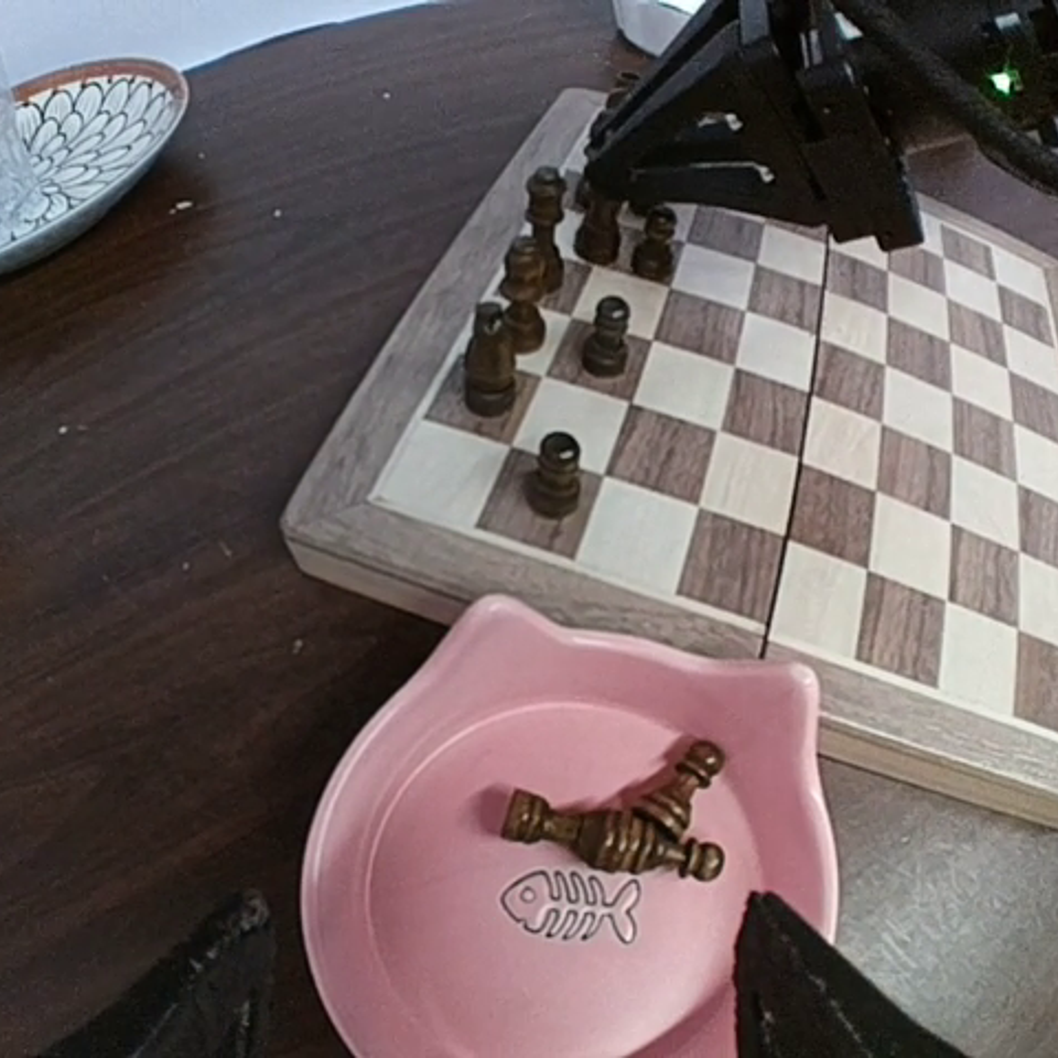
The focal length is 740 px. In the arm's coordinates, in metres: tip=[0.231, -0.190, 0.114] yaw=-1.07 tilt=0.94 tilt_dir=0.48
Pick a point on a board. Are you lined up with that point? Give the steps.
Board: at (847, 457)
Spot straight below the gripper: (496, 934)
Gap right in the image: about 0.114 m
Gap up in the image: about 0.140 m
Image right, in the arm's axes = (cos(yaw), sin(yaw)) = (cos(-1.07), sin(-1.07)) = (0.480, -0.877)
Image up, in the arm's axes = (-sin(yaw), cos(yaw)) = (0.877, 0.480)
Move = gap right * image right + gap up * image up = 0.114 * (0.480, -0.877) + 0.140 * (0.877, 0.480) = (0.178, -0.033) m
New position = tip + move = (0.231, -0.190) + (0.178, -0.033) = (0.409, -0.223) m
Distance to move = sqrt(0.178^2 + (-0.033)^2) = 0.181 m
Lined up (within 0.02 m)? 0.181 >= 0.02, so no
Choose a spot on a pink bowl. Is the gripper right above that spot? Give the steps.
Pink bowl: at (450, 935)
Spot straight below the gripper: (496, 934)
Gap right in the image: about -0.012 m
Gap up in the image: about 0.000 m
Image right, in the arm's axes = (cos(yaw), sin(yaw)) = (cos(-1.07), sin(-1.07)) = (0.480, -0.877)
Image up, in the arm's axes = (-sin(yaw), cos(yaw)) = (0.877, 0.480)
Move = gap right * image right + gap up * image up = -0.012 * (0.480, -0.877) + 0.000 * (0.877, 0.480) = (-0.006, 0.011) m
New position = tip + move = (0.231, -0.190) + (-0.006, 0.011) = (0.225, -0.179) m
Distance to move = sqrt((-0.006)^2 + 0.011^2) = 0.013 m
Lined up (within 0.02 m)? 0.013 < 0.02, so yes
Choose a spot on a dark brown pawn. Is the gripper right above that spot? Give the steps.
Dark brown pawn: at (490, 373)
Spot straight below the gripper: (496, 934)
Gap right in the image: about -0.004 m
Gap up in the image: about 0.151 m
Image right, in the arm's axes = (cos(yaw), sin(yaw)) = (cos(-1.07), sin(-1.07)) = (0.480, -0.877)
Image up, in the arm's axes = (-sin(yaw), cos(yaw)) = (0.877, 0.480)
Move = gap right * image right + gap up * image up = -0.004 * (0.480, -0.877) + 0.151 * (0.877, 0.480) = (0.131, 0.076) m
New position = tip + move = (0.231, -0.190) + (0.131, 0.076) = (0.362, -0.114) m
Distance to move = sqrt(0.131^2 + 0.076^2) = 0.151 m
Lined up (within 0.02 m)? 0.151 >= 0.02, so no
